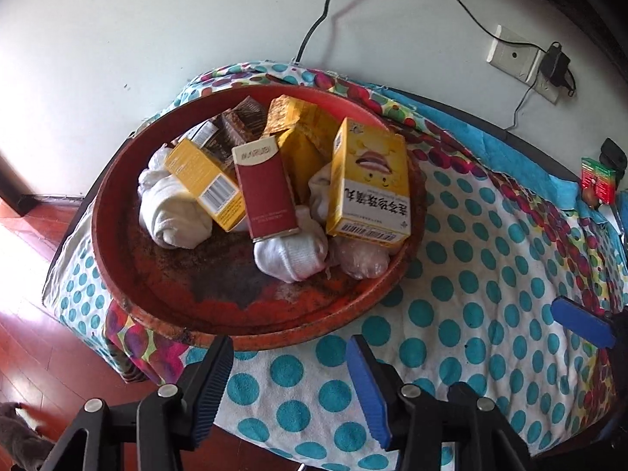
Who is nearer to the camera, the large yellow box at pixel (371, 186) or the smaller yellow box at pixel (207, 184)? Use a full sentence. Of the large yellow box at pixel (371, 186) and the smaller yellow box at pixel (207, 184), the camera is closer to the large yellow box.
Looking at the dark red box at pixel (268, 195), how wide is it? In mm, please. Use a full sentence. The dark red box at pixel (268, 195) is approximately 29 millimeters in width.
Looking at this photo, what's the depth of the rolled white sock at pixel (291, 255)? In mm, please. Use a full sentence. The distance from the camera to the rolled white sock at pixel (291, 255) is 181 millimeters.
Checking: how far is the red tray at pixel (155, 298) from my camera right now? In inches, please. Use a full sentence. The red tray at pixel (155, 298) sits 8.2 inches from the camera.
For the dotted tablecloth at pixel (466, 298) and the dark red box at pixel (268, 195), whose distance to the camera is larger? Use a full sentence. Looking at the dotted tablecloth at pixel (466, 298) and the dark red box at pixel (268, 195), the one further back is the dotted tablecloth.
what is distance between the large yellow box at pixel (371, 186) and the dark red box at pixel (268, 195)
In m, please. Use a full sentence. Measured in 3D, the distance from the large yellow box at pixel (371, 186) to the dark red box at pixel (268, 195) is 0.067 meters.
